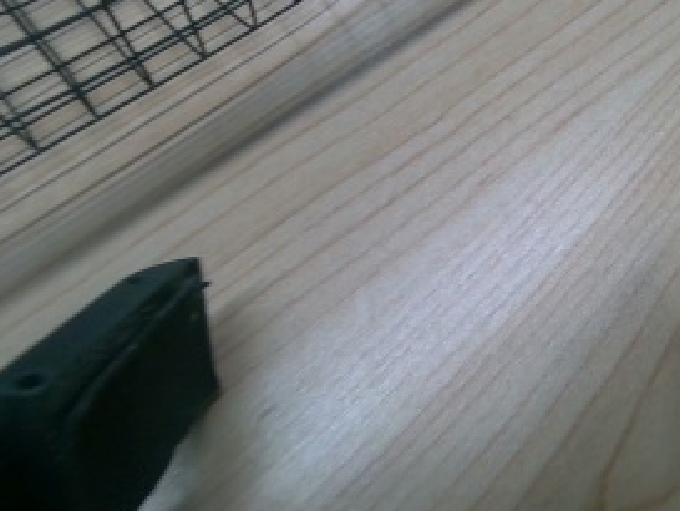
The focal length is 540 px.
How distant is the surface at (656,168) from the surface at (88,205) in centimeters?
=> The vector from the surface at (88,205) to the surface at (656,168) has a length of 11.9 cm.
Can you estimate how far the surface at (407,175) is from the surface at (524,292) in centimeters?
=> Between the surface at (524,292) and the surface at (407,175), the distance is 3.5 cm.
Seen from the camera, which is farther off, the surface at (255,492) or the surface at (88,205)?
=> Between the surface at (255,492) and the surface at (88,205), the one lying at greater depth is the surface at (88,205).
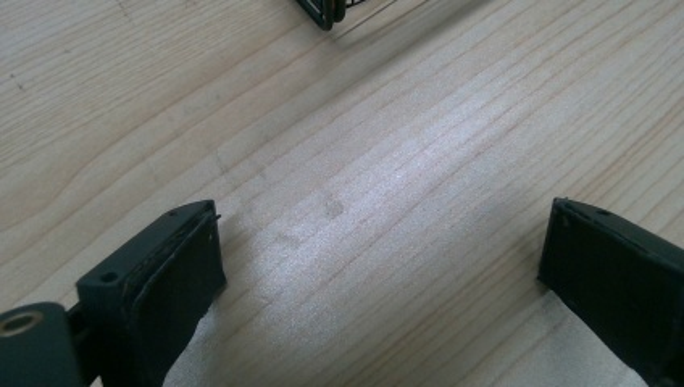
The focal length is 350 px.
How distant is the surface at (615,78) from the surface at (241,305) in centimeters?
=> The vector from the surface at (241,305) to the surface at (615,78) has a length of 14.0 cm.
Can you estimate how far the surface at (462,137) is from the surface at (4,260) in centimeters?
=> Between the surface at (4,260) and the surface at (462,137), the distance is 14.4 cm.
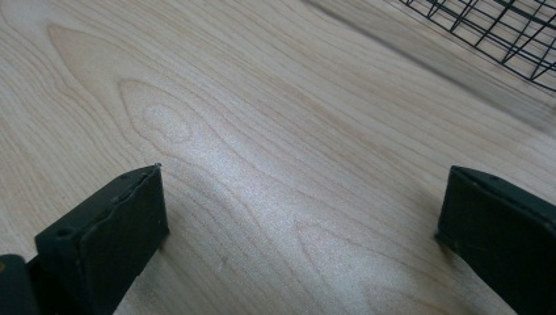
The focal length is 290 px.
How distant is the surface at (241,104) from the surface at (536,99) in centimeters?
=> The vector from the surface at (536,99) to the surface at (241,104) has a length of 12.3 cm.
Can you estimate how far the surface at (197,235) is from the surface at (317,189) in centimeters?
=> Between the surface at (317,189) and the surface at (197,235), the distance is 4.4 cm.
